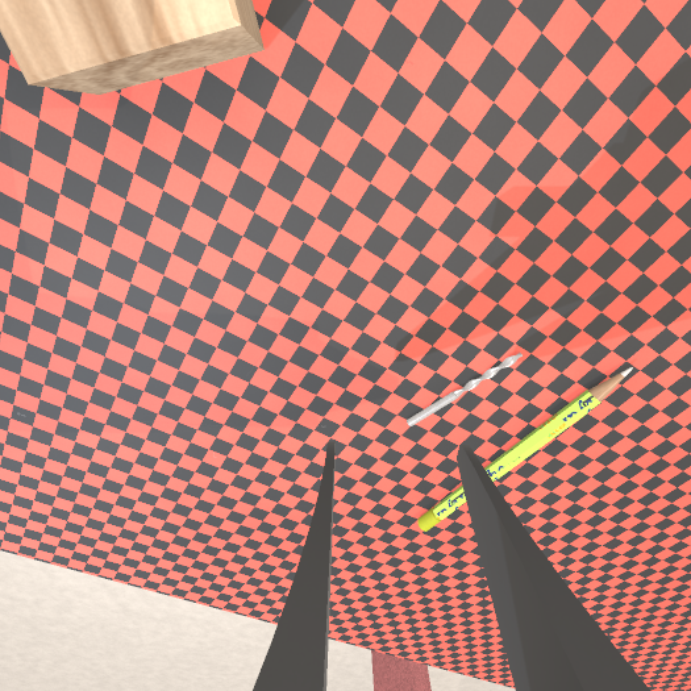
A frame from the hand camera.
Q: Of the two, the spot at pixel (474,549) and the pencil at (527,446), which one is farther back?
A: The spot at pixel (474,549), by depth.
Q: Work out how far the spot at pixel (199,495) is from the camera's viewpoint. Measure in m.
A: 0.207 m from the camera.
Q: how far away is the spot at pixel (302,130) from the camera in this shot
Measure in m.
A: Its depth is about 0.119 m.
Q: Give an estimate of the distance between the spot at pixel (315,321) and the pencil at (527,446). Measure in m.
A: It comes to 0.122 m.
Q: closer one? the spot at pixel (248,645) / the spot at pixel (15,294)
A: The spot at pixel (15,294), it seems.
Q: Tell me how far into the scene the spot at pixel (315,321) sits, measured from the camera. Measure in m.
A: Approximately 0.153 m.
Q: The spot at pixel (616,536) is how far from the camera (m)?
A: Close to 0.232 m.
